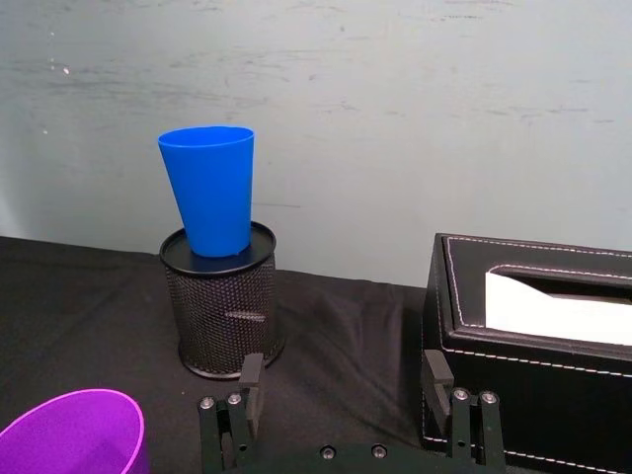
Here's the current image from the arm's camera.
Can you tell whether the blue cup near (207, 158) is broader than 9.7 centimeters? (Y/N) N
